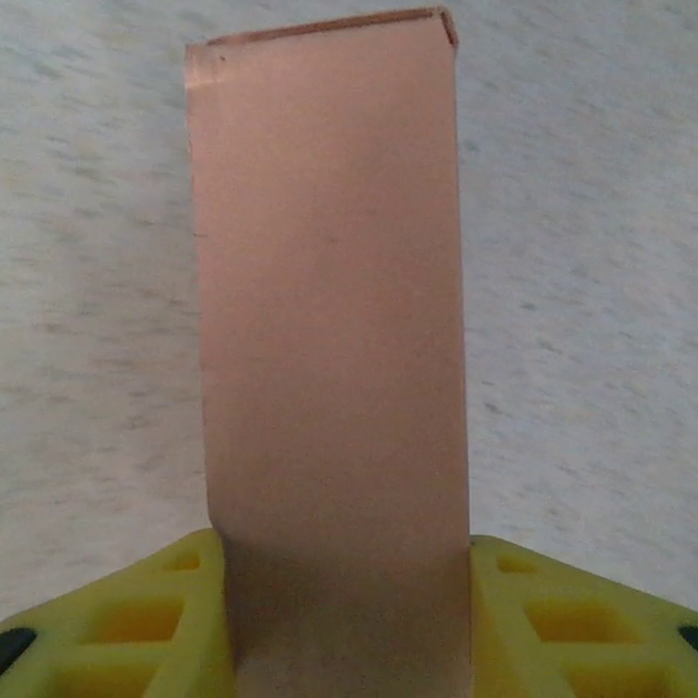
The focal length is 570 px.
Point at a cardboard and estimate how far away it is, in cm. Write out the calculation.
Location: (323, 151)
Edge pixels: (201, 360), (462, 352)
Size in the image = sqrt((462 - 201)^2 + (360 - 352)^2) = 261 px
Physical size: about 4.0 cm
Distance = focal length * physical size / size in the image = 570 * 4.0 / 261 = 8.7 cm
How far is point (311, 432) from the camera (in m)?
0.086
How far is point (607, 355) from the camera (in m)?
0.272
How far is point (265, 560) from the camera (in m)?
0.089
